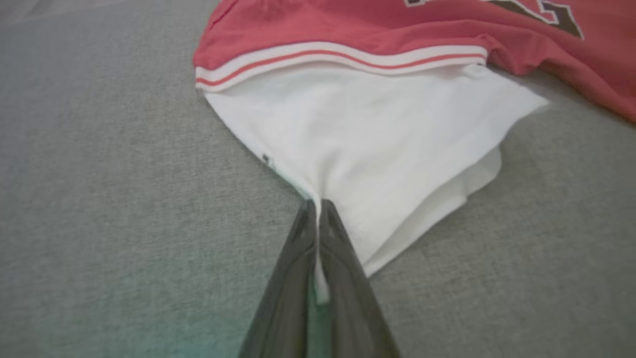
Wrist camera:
- the white sleeve at pixel (348,148) distance from the spot at pixel (300,99): 3.7cm
- the spot at pixel (285,91) distance from the spot at pixel (76,190): 10.5cm
- the spot at pixel (505,312) distance from the spot at pixel (85,194): 17.2cm
- the spot at pixel (552,55) distance from the spot at pixel (462,23): 5.3cm
